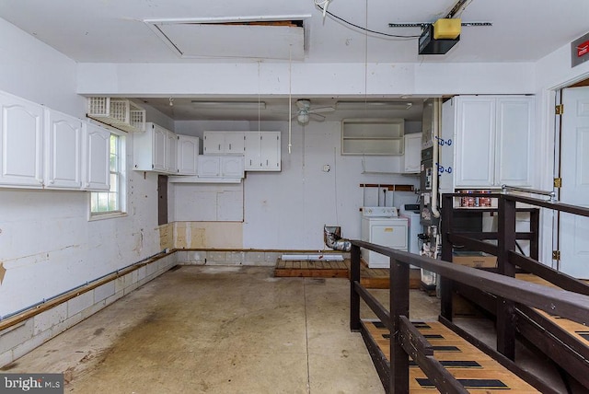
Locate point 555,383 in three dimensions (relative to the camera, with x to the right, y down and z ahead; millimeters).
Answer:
(2051, 1465, 2172)

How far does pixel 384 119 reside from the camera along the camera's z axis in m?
5.16

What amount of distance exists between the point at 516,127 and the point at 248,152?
3944 mm

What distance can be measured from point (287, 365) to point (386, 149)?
4286 mm

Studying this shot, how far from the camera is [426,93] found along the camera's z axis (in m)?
3.15

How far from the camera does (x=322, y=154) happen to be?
217 inches

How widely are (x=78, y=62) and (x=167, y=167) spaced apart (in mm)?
1802

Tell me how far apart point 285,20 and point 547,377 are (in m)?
3.63

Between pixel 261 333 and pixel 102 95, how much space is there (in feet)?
10.5

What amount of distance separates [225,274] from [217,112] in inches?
113

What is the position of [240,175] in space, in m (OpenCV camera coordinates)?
(-1.00, -0.40, 5.11)

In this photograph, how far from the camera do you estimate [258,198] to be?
5.58 m

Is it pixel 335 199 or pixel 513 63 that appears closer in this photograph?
pixel 513 63

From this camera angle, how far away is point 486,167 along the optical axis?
3.17 m

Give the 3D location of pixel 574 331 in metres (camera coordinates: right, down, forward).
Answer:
(1.85, 0.89, 1.83)

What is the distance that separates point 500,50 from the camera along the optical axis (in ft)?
9.29

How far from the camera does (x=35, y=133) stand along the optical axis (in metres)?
2.28

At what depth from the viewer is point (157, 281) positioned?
446cm

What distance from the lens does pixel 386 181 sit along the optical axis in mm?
5492

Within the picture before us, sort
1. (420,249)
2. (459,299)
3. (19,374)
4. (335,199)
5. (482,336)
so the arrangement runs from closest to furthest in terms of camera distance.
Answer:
(19,374) < (482,336) < (459,299) < (420,249) < (335,199)

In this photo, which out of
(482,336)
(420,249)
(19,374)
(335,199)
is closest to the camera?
(19,374)

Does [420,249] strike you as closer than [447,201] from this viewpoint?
No

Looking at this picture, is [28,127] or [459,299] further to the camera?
[459,299]
